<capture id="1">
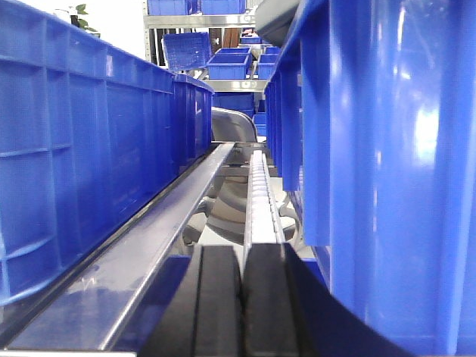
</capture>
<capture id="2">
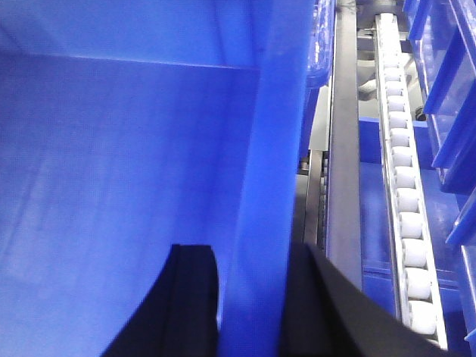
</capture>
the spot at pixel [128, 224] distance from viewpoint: 28 centimetres
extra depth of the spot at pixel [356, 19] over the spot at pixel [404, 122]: 13 centimetres
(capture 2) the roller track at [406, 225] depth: 44 centimetres
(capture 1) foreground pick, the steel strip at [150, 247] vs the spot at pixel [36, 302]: The spot at pixel [36, 302]
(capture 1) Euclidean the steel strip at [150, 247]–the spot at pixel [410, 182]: 22 centimetres
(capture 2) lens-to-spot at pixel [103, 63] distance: 34 centimetres
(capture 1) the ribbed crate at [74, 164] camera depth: 28 centimetres
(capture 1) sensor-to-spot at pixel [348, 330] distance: 7 centimetres
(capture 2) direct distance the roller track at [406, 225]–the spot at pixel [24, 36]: 44 centimetres
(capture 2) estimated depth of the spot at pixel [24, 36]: 33 centimetres
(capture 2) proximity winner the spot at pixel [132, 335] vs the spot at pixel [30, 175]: The spot at pixel [132, 335]
